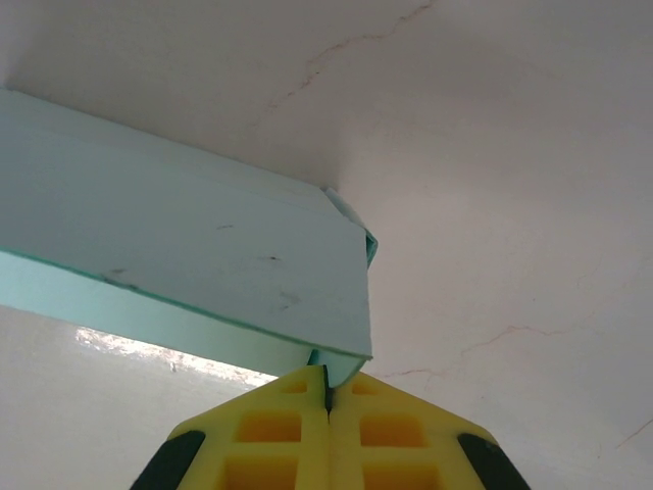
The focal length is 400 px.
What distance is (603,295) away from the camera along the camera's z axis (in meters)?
0.21

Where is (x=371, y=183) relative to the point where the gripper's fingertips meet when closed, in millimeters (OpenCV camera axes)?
(22, -63, 100)

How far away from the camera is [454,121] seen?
7.52 inches

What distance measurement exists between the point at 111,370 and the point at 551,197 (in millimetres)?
240

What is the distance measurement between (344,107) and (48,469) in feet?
0.79

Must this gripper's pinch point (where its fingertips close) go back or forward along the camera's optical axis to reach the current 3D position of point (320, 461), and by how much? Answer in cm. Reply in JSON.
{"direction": "back", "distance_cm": 3.8}

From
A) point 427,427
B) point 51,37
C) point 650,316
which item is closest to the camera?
point 427,427

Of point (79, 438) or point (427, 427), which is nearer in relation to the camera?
point (427, 427)

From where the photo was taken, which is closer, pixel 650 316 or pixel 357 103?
pixel 357 103

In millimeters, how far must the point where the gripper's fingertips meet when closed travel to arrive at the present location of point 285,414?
25

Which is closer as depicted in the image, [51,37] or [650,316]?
[51,37]

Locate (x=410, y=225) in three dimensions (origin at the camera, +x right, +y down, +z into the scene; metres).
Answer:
(0.043, -0.010, 0.199)

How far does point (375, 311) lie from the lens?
8.12 inches

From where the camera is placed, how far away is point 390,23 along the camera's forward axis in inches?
7.13

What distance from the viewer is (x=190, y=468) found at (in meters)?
0.06

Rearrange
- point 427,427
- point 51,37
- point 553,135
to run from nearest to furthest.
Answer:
point 427,427 < point 51,37 < point 553,135

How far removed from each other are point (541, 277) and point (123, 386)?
0.736 ft

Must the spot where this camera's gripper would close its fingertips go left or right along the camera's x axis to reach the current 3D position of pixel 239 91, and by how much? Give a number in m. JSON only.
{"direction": "left", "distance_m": 0.040}

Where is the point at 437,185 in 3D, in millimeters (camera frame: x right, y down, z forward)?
(55, -29, 196)

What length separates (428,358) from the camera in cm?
21.3

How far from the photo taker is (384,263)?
0.20m

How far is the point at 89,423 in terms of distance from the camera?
208 millimetres

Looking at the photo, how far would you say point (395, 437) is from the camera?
0.07m

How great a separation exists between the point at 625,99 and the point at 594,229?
0.06 meters

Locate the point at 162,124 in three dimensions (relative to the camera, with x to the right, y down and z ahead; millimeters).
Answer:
(-74, -56, 183)

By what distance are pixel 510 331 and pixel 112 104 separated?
22.6cm

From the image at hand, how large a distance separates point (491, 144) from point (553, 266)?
0.07 m
